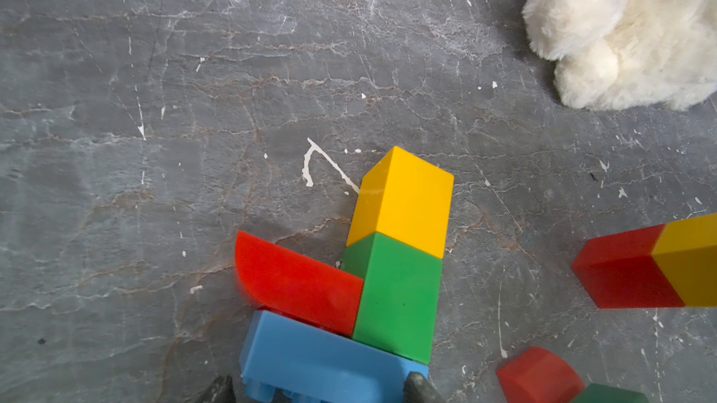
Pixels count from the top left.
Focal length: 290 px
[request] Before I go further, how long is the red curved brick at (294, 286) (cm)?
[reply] 4.5cm.
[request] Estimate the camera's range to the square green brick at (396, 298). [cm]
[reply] 10.7cm.
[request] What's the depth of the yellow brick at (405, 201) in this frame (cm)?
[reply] 11.8cm.
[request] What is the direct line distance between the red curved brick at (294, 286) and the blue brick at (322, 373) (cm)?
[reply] 2.8cm.
